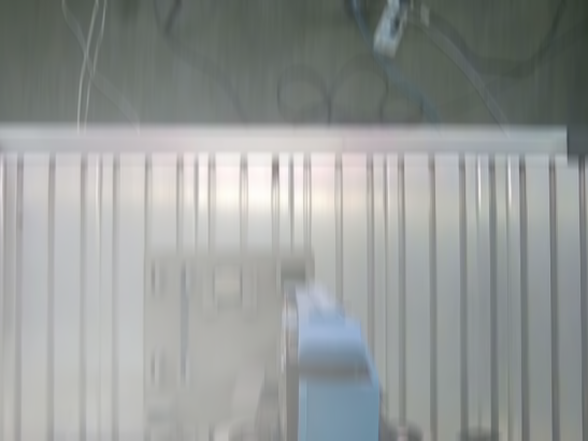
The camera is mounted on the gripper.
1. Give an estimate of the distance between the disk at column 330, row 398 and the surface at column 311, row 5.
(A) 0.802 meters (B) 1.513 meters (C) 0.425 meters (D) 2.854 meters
(B)
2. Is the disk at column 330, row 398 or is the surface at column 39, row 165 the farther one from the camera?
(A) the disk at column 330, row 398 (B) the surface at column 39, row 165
(B)
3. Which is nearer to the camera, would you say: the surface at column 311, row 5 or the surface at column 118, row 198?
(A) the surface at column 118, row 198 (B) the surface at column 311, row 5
(A)
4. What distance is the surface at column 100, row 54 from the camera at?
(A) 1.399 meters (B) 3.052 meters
(A)
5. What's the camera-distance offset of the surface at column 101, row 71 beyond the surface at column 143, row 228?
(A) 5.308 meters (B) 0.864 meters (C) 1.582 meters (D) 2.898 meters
(B)
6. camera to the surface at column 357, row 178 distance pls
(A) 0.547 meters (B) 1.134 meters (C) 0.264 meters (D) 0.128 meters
(A)
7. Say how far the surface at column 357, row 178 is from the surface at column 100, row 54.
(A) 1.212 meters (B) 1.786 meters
(A)
